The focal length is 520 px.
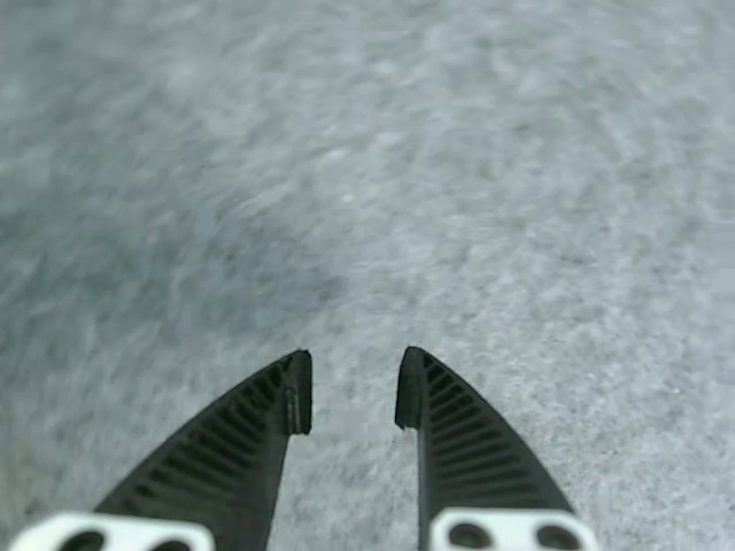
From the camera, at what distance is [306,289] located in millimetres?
158

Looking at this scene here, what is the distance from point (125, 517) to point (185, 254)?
0.316 ft

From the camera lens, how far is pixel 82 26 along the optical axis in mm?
154

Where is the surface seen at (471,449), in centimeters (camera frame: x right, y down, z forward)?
(1.7, 3.1, 9.4)

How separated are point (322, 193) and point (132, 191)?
0.06 meters

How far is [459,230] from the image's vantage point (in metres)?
0.15

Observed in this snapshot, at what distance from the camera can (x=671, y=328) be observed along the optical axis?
15.0cm

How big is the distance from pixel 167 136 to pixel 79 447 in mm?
108

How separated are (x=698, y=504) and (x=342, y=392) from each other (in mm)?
114

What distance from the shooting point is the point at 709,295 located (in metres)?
0.15

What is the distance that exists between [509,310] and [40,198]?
14.9cm

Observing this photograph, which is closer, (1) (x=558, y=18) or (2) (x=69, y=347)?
(1) (x=558, y=18)

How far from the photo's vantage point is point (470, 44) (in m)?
0.14

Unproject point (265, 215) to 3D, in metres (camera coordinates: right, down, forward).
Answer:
(-0.033, -0.018, 0.156)

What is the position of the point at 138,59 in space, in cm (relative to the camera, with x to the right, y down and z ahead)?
(-7.0, -6.4, 15.4)

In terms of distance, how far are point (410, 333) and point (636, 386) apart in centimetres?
6.9

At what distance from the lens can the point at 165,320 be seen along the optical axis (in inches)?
6.46

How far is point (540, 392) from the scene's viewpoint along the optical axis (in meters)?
0.16

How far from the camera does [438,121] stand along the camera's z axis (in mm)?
147
